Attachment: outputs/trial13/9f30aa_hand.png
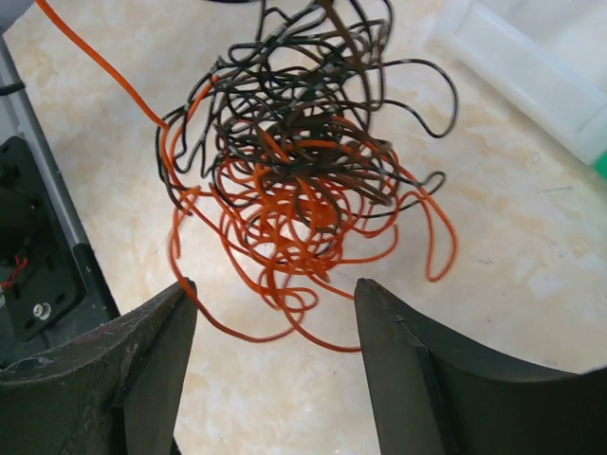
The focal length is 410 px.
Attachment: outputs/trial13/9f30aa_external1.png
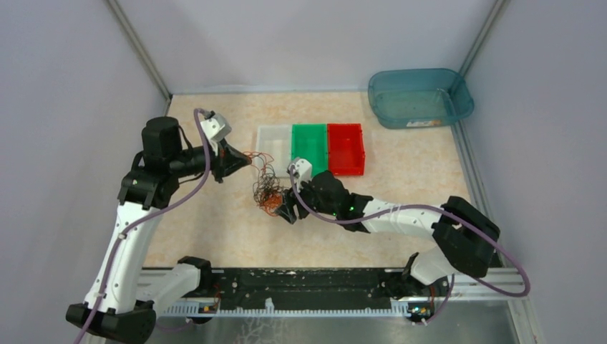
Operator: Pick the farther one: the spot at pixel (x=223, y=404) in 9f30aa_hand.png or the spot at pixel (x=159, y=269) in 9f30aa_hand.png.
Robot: The spot at pixel (x=159, y=269) in 9f30aa_hand.png, I'd say.
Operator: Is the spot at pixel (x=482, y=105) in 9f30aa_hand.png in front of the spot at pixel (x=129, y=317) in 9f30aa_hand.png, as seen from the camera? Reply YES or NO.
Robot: NO
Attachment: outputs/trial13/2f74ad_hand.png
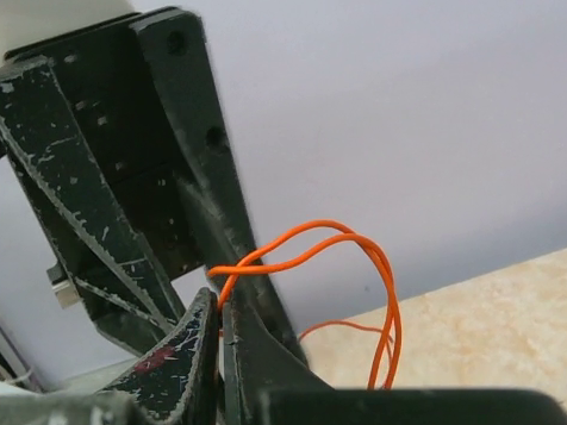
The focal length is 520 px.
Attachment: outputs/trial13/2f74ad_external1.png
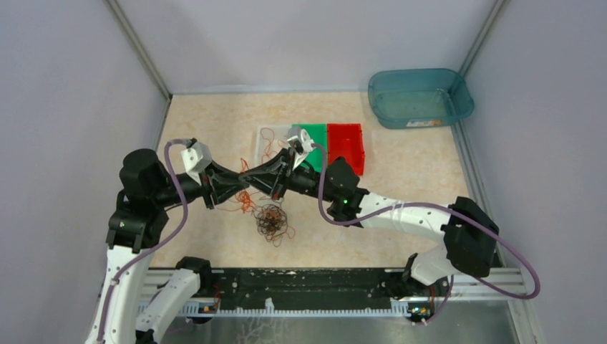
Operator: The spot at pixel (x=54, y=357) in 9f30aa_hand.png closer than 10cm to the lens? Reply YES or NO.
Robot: YES
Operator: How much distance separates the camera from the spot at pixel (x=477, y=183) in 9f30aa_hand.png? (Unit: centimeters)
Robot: Somewhere near 25.3cm.
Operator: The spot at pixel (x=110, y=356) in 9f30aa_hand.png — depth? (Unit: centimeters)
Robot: The depth is 7.7cm.
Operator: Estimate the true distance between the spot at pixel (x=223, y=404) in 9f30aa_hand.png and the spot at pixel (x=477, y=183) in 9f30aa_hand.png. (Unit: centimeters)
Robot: 21.5cm
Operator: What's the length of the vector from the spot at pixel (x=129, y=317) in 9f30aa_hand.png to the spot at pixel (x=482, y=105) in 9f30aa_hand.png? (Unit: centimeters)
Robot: 24.7cm
